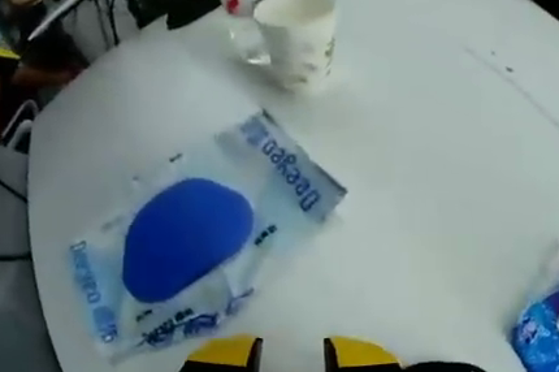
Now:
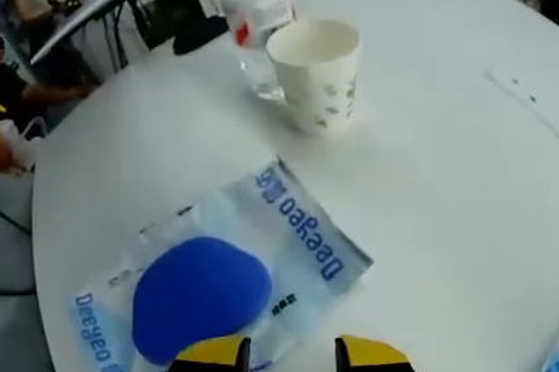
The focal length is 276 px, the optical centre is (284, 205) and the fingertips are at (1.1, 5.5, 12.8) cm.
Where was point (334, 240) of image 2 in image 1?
[311, 173]
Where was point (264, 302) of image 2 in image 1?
[247, 234]
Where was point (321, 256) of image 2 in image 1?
[300, 189]
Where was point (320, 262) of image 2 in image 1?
[299, 194]
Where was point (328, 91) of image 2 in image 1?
[307, 49]
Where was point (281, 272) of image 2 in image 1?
[263, 206]
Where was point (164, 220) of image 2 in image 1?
[156, 167]
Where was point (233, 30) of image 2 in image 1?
[224, 2]
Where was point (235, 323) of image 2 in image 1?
[220, 255]
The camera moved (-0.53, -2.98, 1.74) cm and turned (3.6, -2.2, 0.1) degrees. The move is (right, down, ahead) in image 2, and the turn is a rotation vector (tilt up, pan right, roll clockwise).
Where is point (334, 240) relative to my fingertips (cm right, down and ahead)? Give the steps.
Same point in image 1: (311, 173)
Lens distortion: small
With the camera's turn undone = (311, 173) rotated by (-3.6, 2.2, -0.1) degrees = (322, 190)
Shift in y = 190 - 240 = -50 px
Pixels from centre = 190 - 205 = -15 px
Depth = (focal length * move down - pixels from centre * move ahead) / shift = (276 * (-2.98) - (-15) * 1.74) / (-50) = (-822.48 - (-26.1)) / (-50) = -796.38 / (-50) = 15.9 cm
Right of the camera = (x - centre x) * depth / focal length = (334 - 284) * 15.9 / 276 = 2.9 cm
Down from the camera = (y - centre y) * depth / focal length = (240 - 205) * 15.9 / 276 = 2.0 cm
Offset = (right, down, depth) - fingertips = (2.9, 2.0, 15.9) - (1.1, 5.5, 12.8) = (1.8, -3.5, 3.1) cm
Is that point where the fingertips would close? no
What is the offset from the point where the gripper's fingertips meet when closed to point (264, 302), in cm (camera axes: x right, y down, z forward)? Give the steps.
Same point in image 1: (247, 234)
Lens distortion: too large to triangulate
Estimated depth: about 16.3 cm
Right of the camera: about -1.2 cm
Down from the camera: about 6.0 cm
Offset = (right, down, depth) - fingertips = (-1.2, 6.0, 16.3) - (1.1, 5.5, 12.8) = (-2.3, 0.5, 3.5) cm
Is that point where the fingertips would close? no
